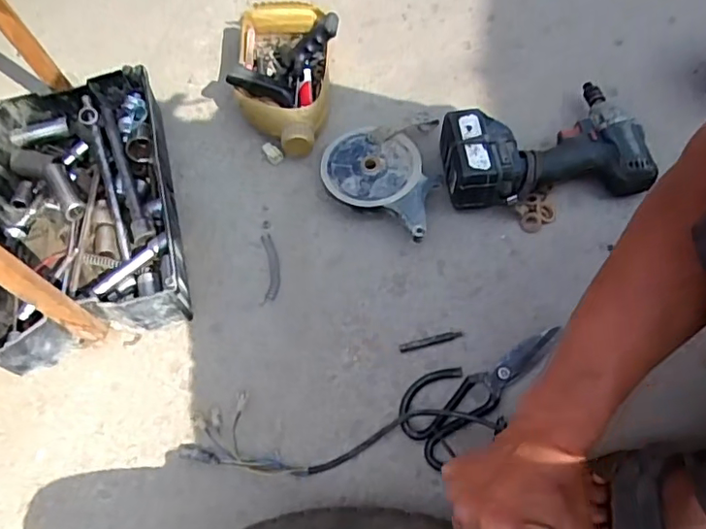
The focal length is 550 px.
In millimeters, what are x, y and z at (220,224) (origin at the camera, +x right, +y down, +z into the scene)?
(-164, -50, 688)

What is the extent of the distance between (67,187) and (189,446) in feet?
1.126

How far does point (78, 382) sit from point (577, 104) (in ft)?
2.272

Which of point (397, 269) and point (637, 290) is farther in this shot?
point (397, 269)

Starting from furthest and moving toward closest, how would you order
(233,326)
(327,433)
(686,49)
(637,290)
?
1. (686,49)
2. (233,326)
3. (327,433)
4. (637,290)

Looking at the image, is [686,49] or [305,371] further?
[686,49]

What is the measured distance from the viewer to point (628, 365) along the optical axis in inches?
15.05

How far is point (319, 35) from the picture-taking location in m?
0.677

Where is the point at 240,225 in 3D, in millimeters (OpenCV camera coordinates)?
(-137, -48, 680)

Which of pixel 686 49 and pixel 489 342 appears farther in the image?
pixel 686 49

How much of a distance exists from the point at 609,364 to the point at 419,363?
9.45 inches

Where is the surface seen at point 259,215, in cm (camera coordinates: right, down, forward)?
(-11.6, -6.0, 68.6)

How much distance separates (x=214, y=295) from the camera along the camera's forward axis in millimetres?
652

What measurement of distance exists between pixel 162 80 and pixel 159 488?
0.529 m

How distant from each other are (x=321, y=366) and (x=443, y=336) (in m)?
0.137

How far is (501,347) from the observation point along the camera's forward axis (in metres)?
0.593

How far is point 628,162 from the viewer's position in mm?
615

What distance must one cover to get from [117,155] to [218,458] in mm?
386

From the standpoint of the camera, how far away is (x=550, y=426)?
39.4cm

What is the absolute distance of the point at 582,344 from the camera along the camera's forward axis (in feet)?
1.282

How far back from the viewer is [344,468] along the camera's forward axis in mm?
556

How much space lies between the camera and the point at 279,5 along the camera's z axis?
2.347ft

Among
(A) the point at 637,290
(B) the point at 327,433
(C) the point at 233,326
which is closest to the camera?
(A) the point at 637,290
